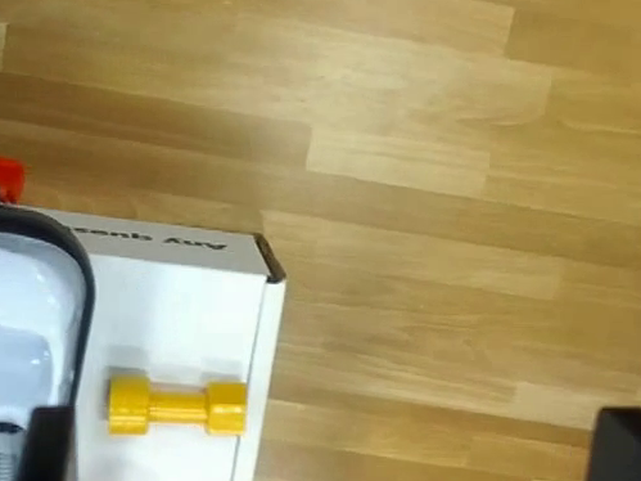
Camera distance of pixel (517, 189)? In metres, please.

0.595 m

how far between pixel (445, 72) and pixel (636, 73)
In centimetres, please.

11.0 cm

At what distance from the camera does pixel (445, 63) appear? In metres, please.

0.575 m

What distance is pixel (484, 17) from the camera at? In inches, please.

22.6 in

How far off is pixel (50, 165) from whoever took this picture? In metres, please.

0.550 m

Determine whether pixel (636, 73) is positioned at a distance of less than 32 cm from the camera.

no

